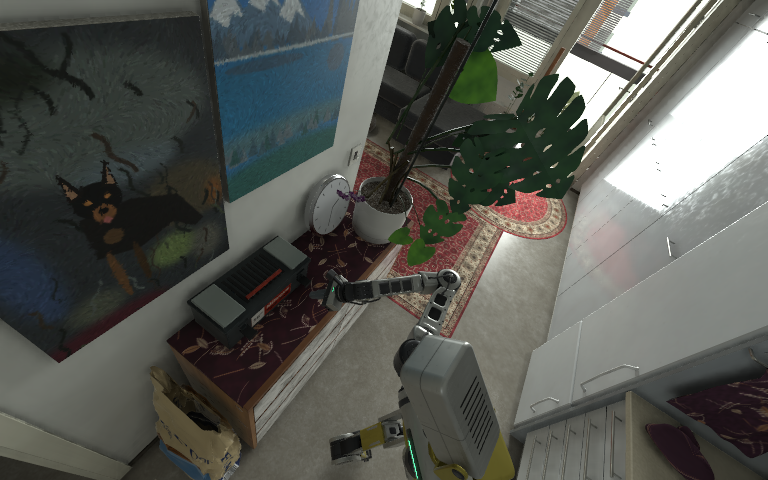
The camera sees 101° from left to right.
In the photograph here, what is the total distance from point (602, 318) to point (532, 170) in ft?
3.834

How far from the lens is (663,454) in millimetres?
1135

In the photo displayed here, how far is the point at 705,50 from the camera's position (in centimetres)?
294.4

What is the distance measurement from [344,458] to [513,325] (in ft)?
5.695

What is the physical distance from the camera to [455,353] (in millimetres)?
563

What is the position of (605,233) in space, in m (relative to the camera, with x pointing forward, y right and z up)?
(2.527, 1.759, 0.052)

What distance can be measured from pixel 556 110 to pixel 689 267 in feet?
3.330

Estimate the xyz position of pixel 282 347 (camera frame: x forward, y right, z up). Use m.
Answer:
(1.175, -0.375, -0.397)

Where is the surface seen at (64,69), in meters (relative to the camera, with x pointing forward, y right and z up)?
(0.467, -0.469, 0.250)

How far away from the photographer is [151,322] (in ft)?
3.233

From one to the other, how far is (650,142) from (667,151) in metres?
0.519

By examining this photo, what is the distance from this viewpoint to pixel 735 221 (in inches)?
54.38

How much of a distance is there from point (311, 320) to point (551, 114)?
3.749 feet

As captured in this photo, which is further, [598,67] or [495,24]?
[598,67]

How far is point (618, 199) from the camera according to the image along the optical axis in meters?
2.707

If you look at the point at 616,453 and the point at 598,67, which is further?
the point at 598,67

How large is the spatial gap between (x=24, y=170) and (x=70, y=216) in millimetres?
117

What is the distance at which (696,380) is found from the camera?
3.713 ft

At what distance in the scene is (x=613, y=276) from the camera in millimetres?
2022

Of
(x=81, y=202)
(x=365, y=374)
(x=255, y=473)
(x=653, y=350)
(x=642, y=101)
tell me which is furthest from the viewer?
(x=642, y=101)

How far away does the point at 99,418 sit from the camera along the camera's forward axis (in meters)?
1.037

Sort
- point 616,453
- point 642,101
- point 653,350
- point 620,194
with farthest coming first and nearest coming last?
point 642,101, point 620,194, point 653,350, point 616,453
